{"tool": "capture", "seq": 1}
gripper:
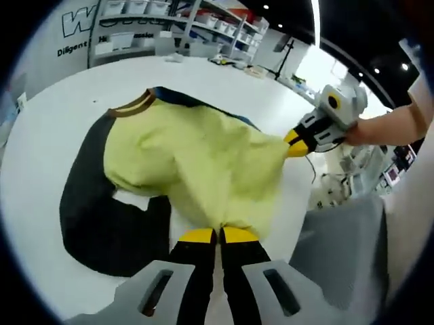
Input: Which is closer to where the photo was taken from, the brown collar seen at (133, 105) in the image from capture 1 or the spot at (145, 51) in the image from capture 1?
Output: The brown collar seen at (133, 105) in the image from capture 1 is the nearer one.
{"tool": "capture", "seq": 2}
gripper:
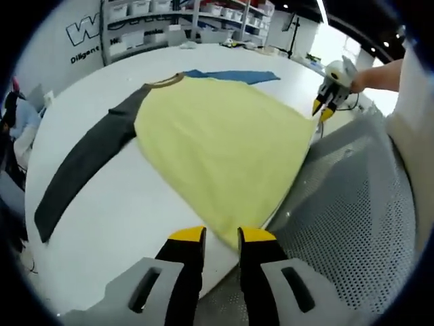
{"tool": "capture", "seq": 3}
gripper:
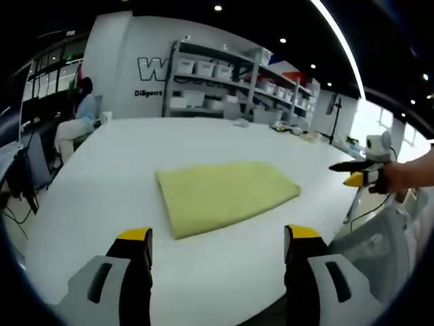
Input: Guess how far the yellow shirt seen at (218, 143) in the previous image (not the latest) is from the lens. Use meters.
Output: Estimated at 0.237 m.
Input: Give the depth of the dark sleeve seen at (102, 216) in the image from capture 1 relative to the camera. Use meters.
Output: About 0.132 m.
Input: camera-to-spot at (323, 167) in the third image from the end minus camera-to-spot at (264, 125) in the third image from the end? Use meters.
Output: I'd say 1.540 m.
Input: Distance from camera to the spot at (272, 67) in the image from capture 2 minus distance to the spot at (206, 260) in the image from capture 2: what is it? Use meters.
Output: Around 0.557 m, I think.
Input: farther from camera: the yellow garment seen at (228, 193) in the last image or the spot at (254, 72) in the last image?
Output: The spot at (254, 72) in the last image is further.
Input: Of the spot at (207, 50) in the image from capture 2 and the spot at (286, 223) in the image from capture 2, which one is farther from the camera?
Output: The spot at (207, 50) in the image from capture 2 is farther.
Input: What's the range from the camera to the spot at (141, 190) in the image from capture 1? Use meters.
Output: It's roughly 0.177 m from the lens.
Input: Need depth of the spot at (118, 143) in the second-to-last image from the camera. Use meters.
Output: 0.209 m from the camera.
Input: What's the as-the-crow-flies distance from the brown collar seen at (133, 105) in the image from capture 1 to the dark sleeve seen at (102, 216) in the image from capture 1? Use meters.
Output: About 0.272 m, straight-line.
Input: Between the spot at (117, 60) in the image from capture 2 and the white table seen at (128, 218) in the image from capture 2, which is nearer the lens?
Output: The white table seen at (128, 218) in the image from capture 2 is nearer the lens.
